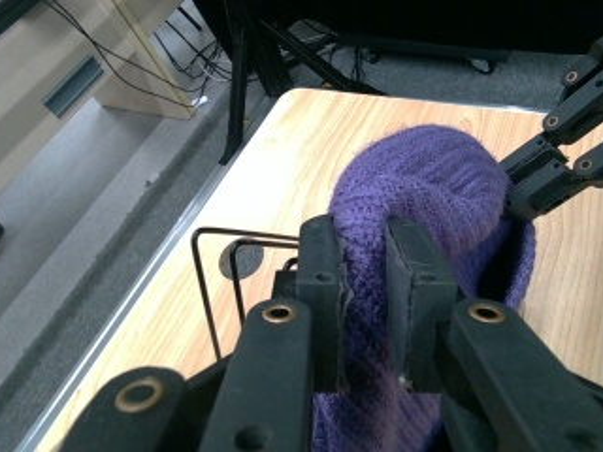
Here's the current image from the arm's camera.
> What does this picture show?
Black robot grippers are holding a purple knitted item that looks like a beanie over a light wooden table, with a black wire rack beside it.
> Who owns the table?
The photo can't tell who owns it.
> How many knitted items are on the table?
Just one.
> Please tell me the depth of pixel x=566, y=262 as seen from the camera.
0.32 metres
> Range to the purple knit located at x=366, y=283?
0.09 metres
